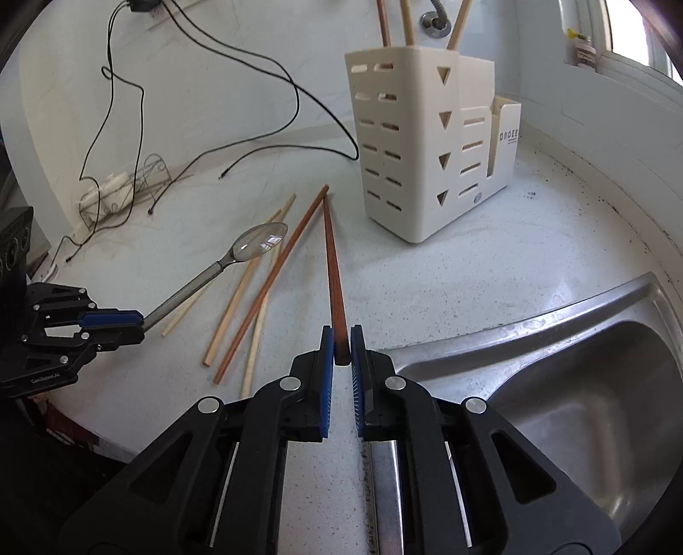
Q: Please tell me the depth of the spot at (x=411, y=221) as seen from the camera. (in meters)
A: 0.215 meters
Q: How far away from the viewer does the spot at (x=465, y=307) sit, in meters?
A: 0.181 meters
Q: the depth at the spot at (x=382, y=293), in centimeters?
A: 20.2 centimeters
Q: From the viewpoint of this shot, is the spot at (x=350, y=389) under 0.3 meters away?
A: yes
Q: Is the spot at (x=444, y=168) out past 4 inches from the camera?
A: yes
